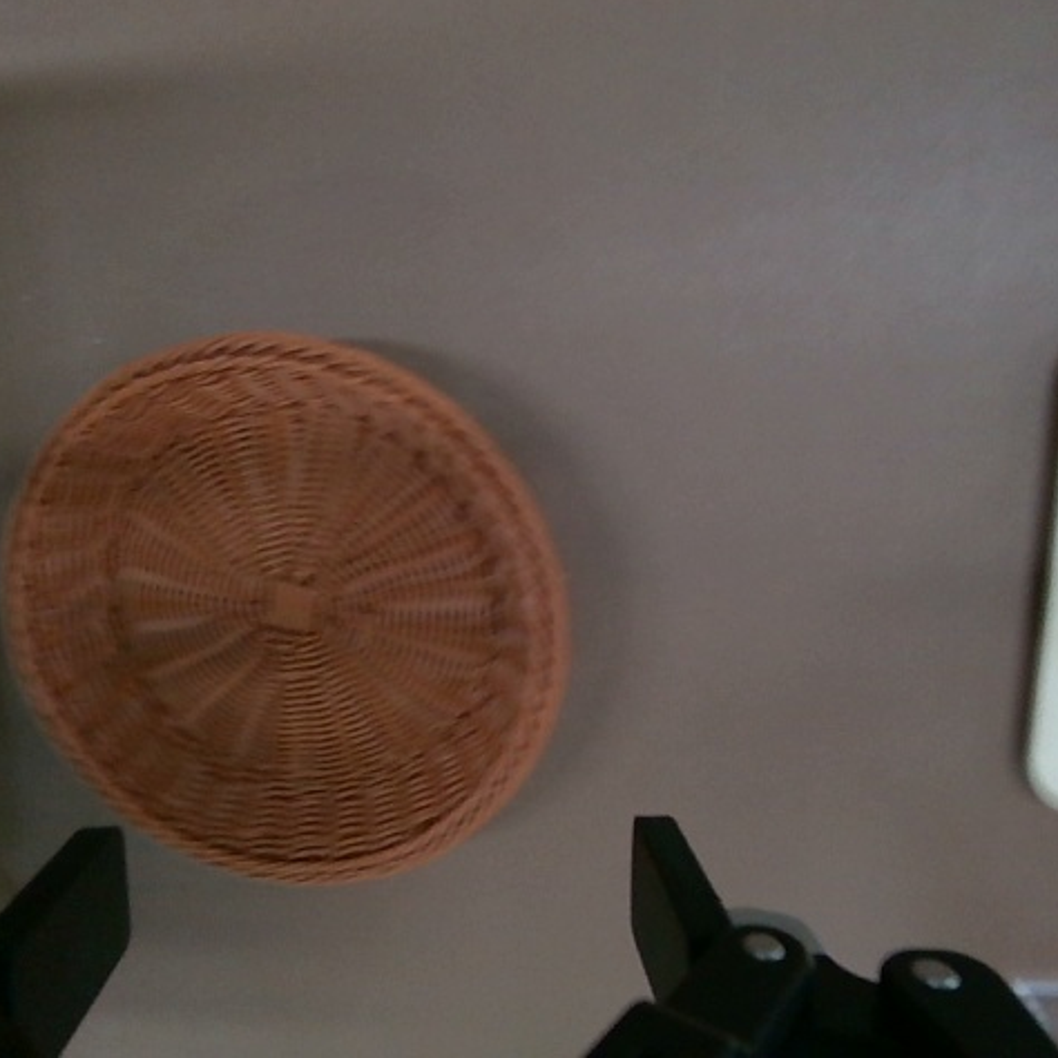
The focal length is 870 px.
Input: how far away is the round reddish-brown wicker basket from the camera in this shot
Output: ~48.2 centimetres
Input: Judging by the image, how wide do you think the round reddish-brown wicker basket is?
Output: ~29.2 centimetres
